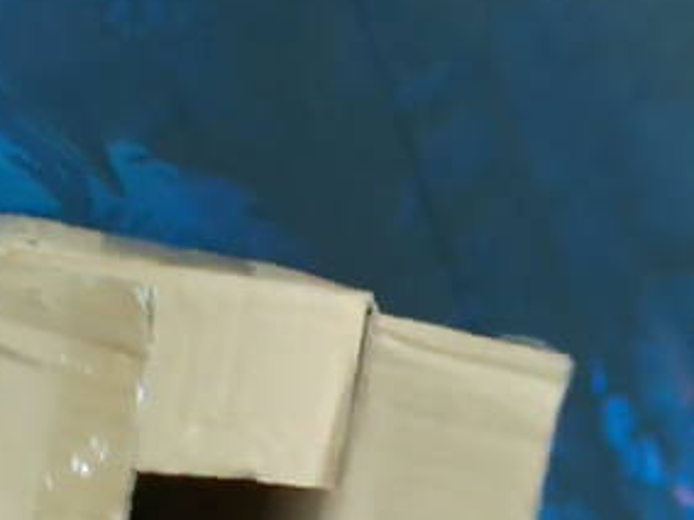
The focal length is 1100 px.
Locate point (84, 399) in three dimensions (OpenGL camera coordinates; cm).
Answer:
(-6.2, -3.3, -25.8)

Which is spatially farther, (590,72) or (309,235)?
(590,72)

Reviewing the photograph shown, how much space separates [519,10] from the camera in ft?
1.564

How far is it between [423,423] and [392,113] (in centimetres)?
18.4

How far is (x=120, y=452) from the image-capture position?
0.832 feet

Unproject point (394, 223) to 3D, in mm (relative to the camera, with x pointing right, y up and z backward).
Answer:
(20, 15, -465)

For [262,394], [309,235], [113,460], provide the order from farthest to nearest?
[309,235] > [262,394] > [113,460]

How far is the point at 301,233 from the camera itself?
17.81 inches

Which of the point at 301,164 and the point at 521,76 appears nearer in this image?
the point at 301,164

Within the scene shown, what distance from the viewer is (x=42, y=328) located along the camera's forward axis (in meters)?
0.265

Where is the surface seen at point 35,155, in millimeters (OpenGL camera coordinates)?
(-118, 40, -416)

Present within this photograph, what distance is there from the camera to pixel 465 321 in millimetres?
479

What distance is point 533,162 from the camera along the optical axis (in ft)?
1.588

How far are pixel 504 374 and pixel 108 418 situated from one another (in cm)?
11.3

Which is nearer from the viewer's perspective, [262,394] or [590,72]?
[262,394]

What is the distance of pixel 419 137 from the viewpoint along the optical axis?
18.35 inches

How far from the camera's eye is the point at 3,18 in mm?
409

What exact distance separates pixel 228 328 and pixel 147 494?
0.153 meters

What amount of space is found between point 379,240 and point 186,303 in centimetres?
18.0

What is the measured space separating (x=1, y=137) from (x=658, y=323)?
29.9 cm

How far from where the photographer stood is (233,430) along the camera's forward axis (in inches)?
11.87

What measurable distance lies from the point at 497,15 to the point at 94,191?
0.185 meters

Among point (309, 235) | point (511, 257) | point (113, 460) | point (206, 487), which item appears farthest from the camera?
point (511, 257)
